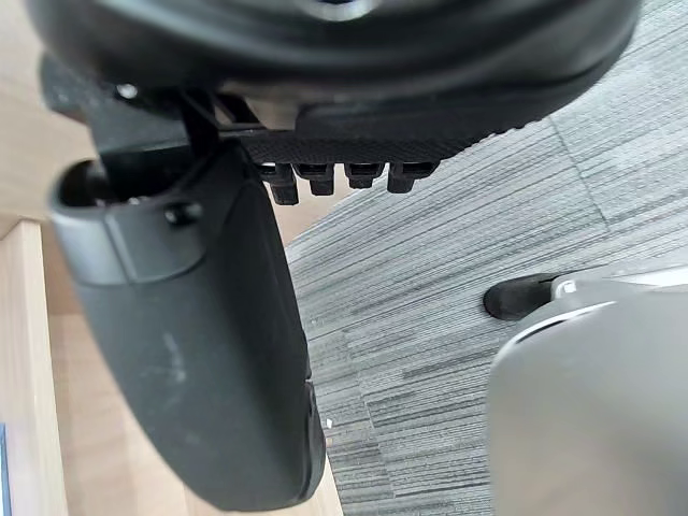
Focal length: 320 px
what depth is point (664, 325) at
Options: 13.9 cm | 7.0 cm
13.9 cm

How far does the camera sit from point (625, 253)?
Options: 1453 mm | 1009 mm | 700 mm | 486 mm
486 mm

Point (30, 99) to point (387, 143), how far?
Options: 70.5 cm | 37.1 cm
37.1 cm

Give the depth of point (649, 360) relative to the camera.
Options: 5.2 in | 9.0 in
5.2 in

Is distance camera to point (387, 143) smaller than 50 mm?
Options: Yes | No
No

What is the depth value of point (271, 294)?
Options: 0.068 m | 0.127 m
0.068 m

